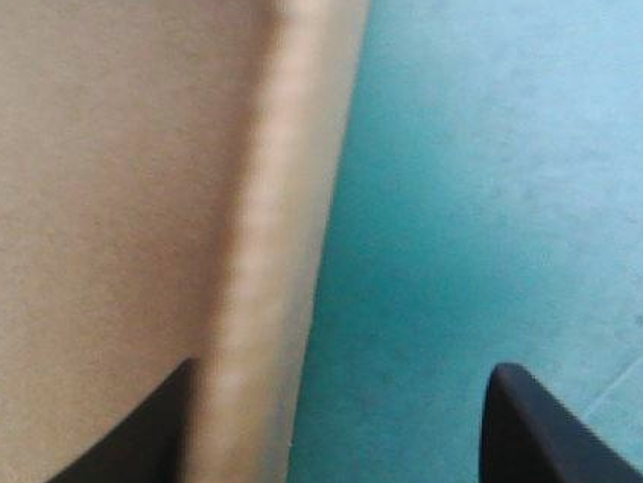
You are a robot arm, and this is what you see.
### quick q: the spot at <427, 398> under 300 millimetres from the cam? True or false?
True.

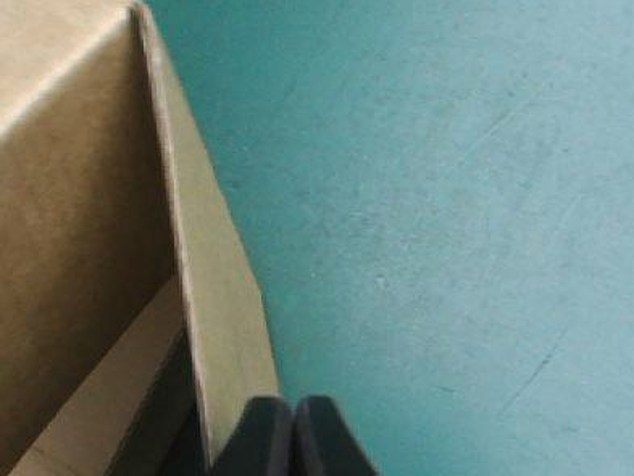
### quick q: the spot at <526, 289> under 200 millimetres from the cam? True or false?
False.

